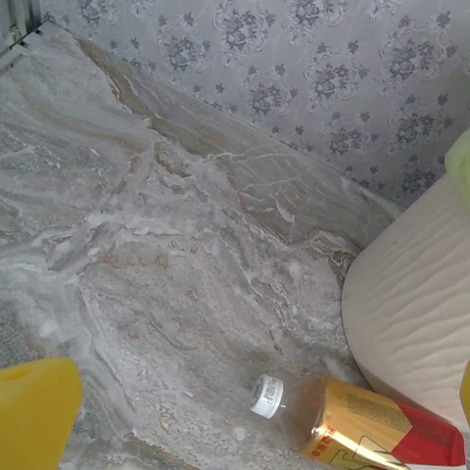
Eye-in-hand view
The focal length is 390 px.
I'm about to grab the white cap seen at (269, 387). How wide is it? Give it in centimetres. 2.3 cm
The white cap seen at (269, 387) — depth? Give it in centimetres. 30.0 cm
